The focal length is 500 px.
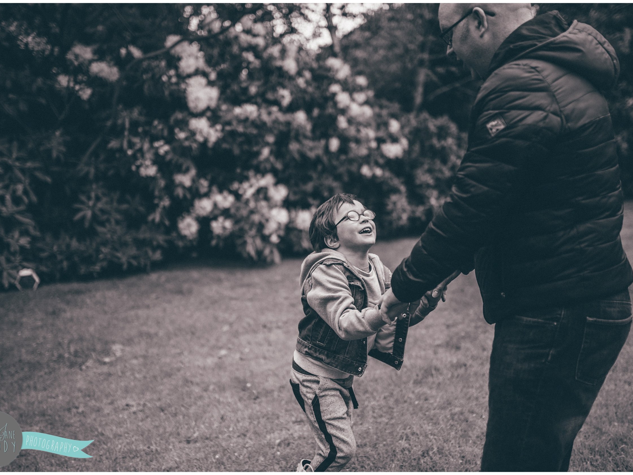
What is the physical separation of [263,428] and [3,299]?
4108 millimetres

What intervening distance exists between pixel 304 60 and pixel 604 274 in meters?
6.71

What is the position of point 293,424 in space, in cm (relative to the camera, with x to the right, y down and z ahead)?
(-15, 124, 329)

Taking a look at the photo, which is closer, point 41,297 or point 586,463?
point 586,463

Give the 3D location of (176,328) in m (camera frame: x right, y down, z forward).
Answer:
(-1.43, 0.92, 5.06)

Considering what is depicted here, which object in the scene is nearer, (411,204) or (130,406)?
(130,406)

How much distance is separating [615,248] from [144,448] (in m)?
2.83

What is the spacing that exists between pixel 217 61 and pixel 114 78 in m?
1.39

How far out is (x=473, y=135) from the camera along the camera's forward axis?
5.07 ft

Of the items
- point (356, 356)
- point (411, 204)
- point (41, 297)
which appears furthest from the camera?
point (411, 204)

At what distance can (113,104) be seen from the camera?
6.43 metres

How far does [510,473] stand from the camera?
165 centimetres

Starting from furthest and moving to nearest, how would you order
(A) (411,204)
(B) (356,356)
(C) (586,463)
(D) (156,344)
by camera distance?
(A) (411,204), (D) (156,344), (C) (586,463), (B) (356,356)

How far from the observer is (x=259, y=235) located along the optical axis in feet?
23.1

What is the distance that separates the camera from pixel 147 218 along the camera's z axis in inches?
267

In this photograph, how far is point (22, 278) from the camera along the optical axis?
20.1ft

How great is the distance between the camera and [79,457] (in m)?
3.02

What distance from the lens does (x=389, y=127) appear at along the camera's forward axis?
8322 millimetres

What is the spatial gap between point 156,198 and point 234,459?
14.8 ft

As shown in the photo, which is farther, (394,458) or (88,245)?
(88,245)

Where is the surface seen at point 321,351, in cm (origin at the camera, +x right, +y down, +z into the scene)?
(2, 48, 208)

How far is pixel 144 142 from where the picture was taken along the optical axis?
256 inches

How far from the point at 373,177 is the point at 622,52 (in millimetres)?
5637
